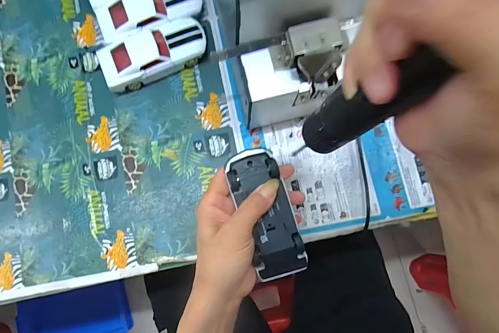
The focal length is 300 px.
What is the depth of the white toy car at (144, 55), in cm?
35.9
